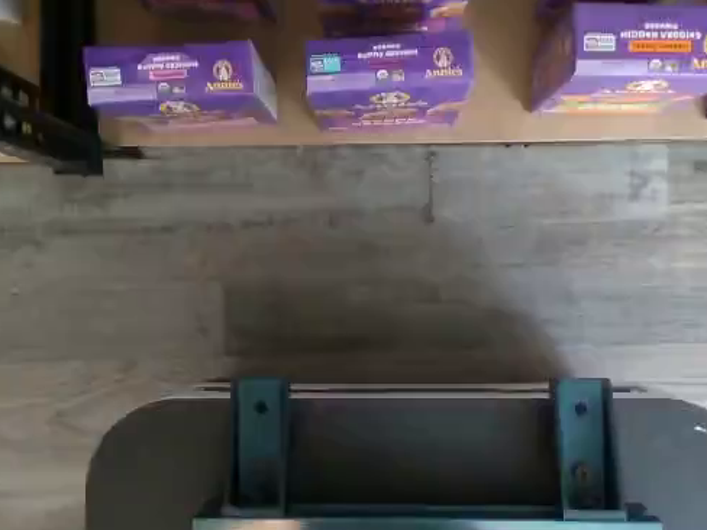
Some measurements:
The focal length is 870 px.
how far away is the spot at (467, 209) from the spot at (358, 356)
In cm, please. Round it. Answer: 21 centimetres.
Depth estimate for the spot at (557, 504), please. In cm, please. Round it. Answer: 66 centimetres.
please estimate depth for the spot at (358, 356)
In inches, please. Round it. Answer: 39 inches.
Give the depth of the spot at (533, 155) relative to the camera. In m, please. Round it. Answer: 0.99 metres.
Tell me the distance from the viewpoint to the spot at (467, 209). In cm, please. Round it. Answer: 99 centimetres.
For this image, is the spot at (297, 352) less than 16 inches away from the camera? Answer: No.
